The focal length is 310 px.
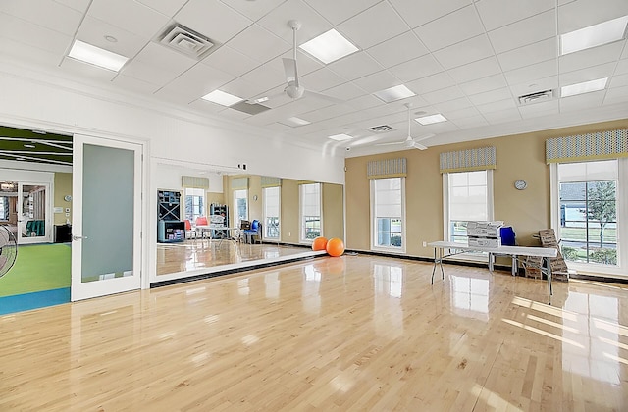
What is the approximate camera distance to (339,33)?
131 inches

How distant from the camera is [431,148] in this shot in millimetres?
7781

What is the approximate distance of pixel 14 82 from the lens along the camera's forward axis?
3.91 meters

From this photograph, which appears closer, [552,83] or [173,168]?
[552,83]

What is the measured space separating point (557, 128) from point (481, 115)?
5.06ft

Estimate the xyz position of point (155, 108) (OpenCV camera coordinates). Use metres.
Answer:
(-2.64, -1.63, 5.22)

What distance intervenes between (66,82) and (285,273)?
4.69 meters

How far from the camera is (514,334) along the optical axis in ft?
10.6

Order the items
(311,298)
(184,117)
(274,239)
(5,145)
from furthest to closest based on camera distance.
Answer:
(274,239), (5,145), (184,117), (311,298)

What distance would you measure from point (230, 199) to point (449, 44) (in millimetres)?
11149

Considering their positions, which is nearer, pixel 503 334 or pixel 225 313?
pixel 503 334

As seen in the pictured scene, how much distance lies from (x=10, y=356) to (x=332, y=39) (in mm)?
4332

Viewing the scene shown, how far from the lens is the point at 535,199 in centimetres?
638

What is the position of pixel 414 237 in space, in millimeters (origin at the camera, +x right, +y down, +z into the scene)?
(2578, 817, 8016)

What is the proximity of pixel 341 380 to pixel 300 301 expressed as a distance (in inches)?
82.9

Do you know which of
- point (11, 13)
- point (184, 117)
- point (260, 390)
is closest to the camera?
point (260, 390)

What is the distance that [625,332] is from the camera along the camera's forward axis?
10.9ft

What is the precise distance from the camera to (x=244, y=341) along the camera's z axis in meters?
3.05

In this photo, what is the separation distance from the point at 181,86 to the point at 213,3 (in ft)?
7.09

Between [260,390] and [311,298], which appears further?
[311,298]

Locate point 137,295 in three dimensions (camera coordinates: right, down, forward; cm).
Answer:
(-266, 135, 472)

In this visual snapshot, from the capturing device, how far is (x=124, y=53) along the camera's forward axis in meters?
3.72

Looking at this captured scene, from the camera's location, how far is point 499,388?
2.24m
